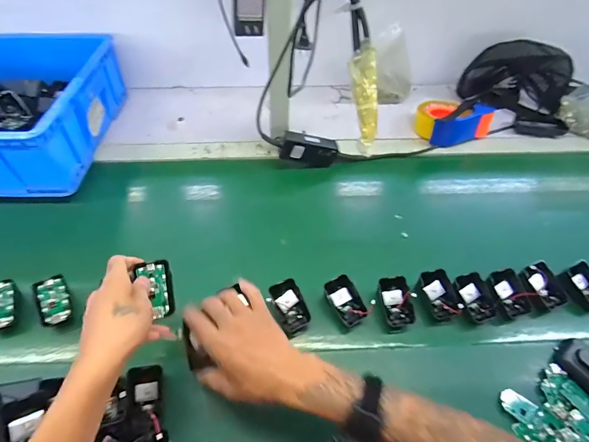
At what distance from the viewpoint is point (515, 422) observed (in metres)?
0.449

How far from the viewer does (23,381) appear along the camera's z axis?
428mm

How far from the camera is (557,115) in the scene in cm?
88.0

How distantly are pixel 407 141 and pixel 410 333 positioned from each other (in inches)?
18.09

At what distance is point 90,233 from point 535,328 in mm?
979

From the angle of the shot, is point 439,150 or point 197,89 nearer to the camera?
point 439,150

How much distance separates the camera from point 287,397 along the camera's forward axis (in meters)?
0.352

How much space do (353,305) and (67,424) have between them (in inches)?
14.42

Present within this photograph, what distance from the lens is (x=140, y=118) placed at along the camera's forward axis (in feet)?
2.664

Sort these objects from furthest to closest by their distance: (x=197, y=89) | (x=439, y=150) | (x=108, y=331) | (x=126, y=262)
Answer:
1. (x=197, y=89)
2. (x=439, y=150)
3. (x=126, y=262)
4. (x=108, y=331)

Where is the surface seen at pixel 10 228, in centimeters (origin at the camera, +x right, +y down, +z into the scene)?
(-65.3, 1.7, 78.3)

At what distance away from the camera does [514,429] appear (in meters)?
0.441

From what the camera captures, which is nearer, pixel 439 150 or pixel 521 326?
pixel 521 326

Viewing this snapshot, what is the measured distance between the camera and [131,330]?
1.067 feet

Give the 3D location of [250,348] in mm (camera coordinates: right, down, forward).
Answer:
(-48, 136, 380)

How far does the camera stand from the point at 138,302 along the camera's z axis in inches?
14.19

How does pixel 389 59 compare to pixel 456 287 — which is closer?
pixel 456 287

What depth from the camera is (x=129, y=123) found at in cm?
79.5

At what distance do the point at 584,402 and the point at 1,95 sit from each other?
1.173m

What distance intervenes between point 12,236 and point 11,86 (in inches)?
13.76

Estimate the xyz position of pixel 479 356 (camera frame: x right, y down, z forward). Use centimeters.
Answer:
(25.5, 18.6, 49.7)

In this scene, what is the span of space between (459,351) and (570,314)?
19.9 cm

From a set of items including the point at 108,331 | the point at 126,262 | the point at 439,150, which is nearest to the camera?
the point at 108,331
